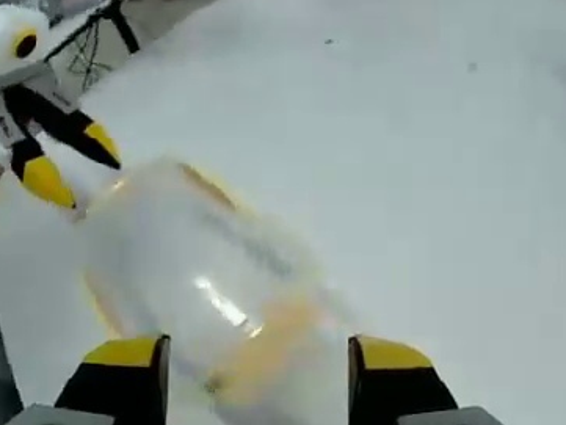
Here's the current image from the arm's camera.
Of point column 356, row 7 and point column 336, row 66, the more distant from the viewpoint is point column 356, row 7.
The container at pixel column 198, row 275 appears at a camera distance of 26.8 centimeters.
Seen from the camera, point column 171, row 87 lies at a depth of 49.5 centimeters.
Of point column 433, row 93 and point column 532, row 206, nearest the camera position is point column 532, row 206.
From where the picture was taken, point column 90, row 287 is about 28.7 centimeters away.
